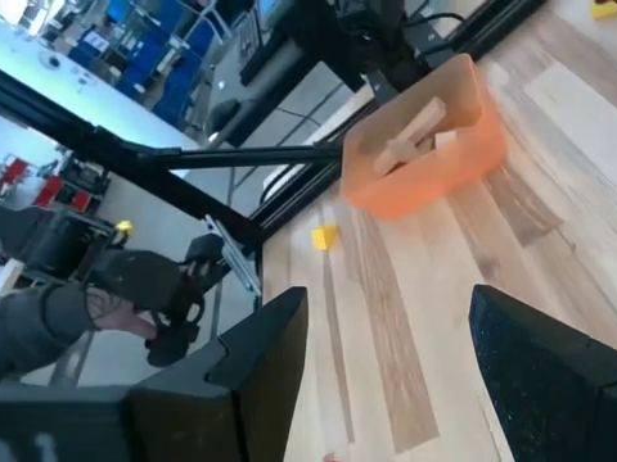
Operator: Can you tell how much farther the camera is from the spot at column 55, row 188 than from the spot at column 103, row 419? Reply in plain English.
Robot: About 508.8 centimeters further away.
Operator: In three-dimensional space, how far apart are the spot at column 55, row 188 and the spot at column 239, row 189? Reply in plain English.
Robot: Roughly 283.1 centimeters in a straight line.
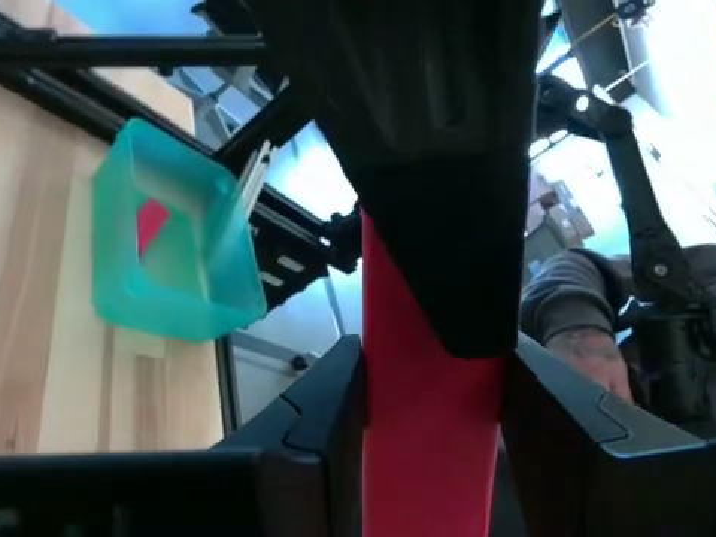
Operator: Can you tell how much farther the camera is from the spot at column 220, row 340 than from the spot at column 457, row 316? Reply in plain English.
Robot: About 38.9 centimeters further away.
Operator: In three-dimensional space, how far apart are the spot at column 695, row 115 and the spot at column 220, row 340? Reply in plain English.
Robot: Roughly 475.8 centimeters in a straight line.
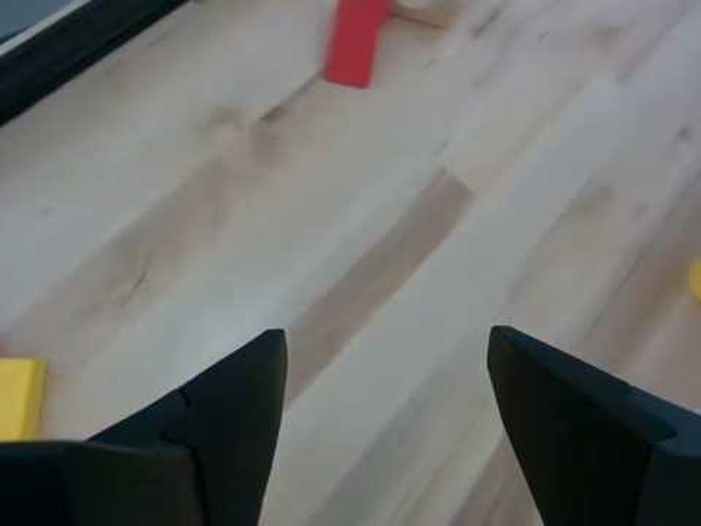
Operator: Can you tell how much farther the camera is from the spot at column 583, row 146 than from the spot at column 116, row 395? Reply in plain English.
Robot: About 8.6 centimeters further away.
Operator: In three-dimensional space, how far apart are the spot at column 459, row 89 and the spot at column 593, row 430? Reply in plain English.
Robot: Roughly 28.8 centimeters in a straight line.
